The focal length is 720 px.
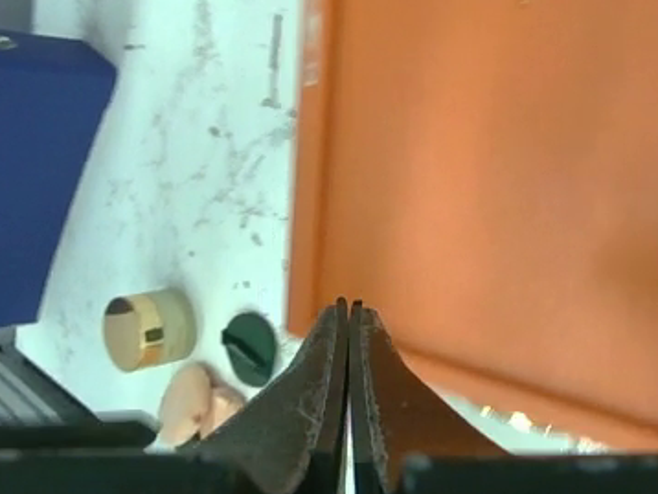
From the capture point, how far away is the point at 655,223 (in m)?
0.170

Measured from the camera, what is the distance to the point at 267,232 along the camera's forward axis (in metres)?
0.482

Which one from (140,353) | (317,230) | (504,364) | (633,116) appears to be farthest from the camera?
(140,353)

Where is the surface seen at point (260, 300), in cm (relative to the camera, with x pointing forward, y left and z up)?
(49.5, 4.7, -3.6)

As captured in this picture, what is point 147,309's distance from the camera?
52.7 cm

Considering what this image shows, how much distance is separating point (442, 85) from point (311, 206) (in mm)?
62

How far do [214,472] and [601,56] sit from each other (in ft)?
0.556

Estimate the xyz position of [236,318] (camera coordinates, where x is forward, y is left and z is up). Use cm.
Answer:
(50.5, 6.4, -4.9)

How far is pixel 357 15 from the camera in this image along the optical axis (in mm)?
227

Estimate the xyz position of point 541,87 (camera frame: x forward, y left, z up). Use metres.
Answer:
(0.187, -0.056, 0.043)

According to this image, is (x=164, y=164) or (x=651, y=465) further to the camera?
(x=164, y=164)

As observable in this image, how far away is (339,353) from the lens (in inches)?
4.55

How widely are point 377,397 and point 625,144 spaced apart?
112 mm

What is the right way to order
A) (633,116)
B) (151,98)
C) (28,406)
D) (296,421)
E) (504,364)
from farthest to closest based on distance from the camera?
(28,406) > (151,98) > (504,364) > (633,116) > (296,421)

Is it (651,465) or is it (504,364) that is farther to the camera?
(504,364)

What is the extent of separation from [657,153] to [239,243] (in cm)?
36.4

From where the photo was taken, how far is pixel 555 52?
0.184 metres

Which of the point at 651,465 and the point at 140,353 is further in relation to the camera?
the point at 140,353

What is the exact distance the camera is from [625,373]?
0.583 ft

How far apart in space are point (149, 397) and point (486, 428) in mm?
324

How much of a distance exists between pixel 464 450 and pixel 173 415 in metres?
0.478

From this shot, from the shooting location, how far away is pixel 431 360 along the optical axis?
21.7 centimetres

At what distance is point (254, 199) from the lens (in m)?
0.488
